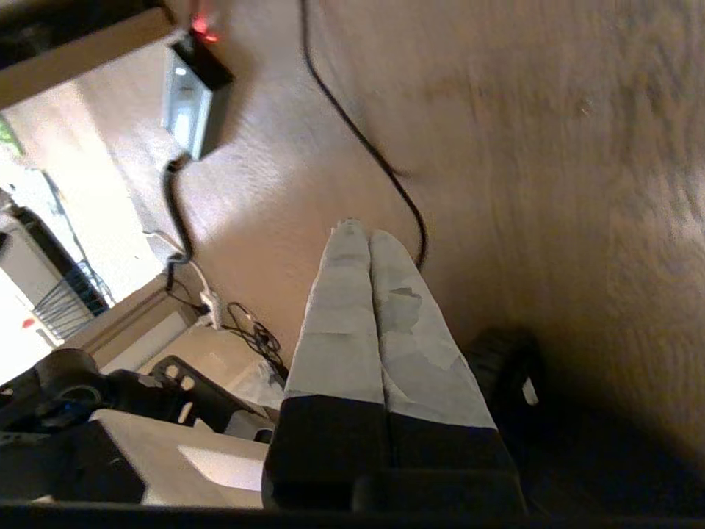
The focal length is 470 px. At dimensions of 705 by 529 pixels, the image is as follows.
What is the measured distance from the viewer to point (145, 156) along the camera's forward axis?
3.884 ft

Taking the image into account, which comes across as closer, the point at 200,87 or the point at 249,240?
the point at 200,87

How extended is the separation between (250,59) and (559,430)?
668mm

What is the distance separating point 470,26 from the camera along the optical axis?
0.459 meters

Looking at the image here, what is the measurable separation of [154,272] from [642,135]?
167.5cm

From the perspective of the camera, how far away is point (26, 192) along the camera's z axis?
259.6cm

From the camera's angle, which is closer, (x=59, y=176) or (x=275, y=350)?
(x=275, y=350)

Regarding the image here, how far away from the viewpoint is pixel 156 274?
1.758 m

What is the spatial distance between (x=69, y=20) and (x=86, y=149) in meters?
0.944

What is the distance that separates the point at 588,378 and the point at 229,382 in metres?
1.071

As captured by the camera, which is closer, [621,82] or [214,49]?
[621,82]

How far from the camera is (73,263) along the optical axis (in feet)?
9.452

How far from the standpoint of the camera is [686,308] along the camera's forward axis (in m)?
0.500

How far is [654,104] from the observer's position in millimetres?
402

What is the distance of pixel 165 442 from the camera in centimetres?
33.7

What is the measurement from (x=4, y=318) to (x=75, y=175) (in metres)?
1.495

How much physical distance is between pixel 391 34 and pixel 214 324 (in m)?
1.175

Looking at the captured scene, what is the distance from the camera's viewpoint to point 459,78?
19.69 inches

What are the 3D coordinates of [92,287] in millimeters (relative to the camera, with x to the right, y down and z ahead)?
(-1690, 150, 2969)

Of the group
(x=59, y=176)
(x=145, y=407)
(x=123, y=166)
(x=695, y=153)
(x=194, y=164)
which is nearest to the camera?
(x=695, y=153)

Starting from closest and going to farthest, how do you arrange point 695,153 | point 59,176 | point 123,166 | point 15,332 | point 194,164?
point 695,153, point 194,164, point 123,166, point 59,176, point 15,332

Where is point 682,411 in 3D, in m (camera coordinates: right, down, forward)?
(0.388, 0.173, 0.582)

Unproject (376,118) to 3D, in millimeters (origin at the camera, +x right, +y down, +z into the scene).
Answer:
(29, -186, 608)
